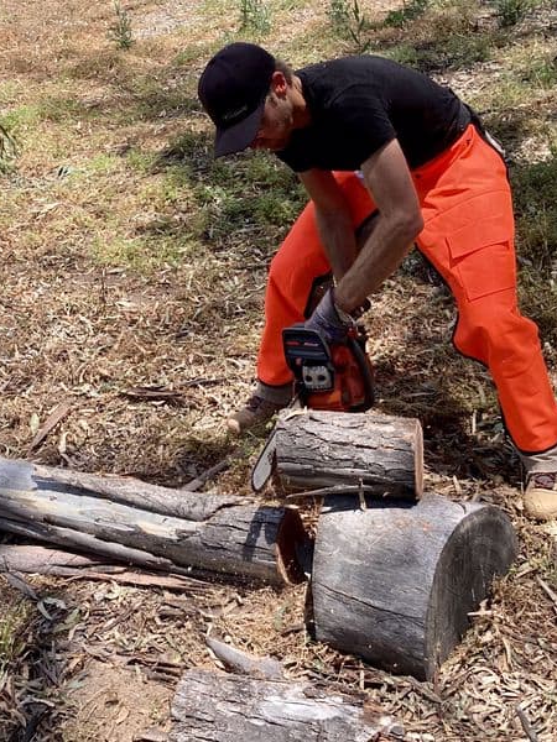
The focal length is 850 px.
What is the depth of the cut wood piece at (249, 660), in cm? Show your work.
Edges: (206, 645), (284, 672)
Actual span ≈ 24.8 cm
Apparent span = √((284 − 206)² + (672 − 645)²) = 83 px
Depth = focal length × actual span ÷ apparent span = 850 × 24.8 ÷ 83 = 254.0 cm
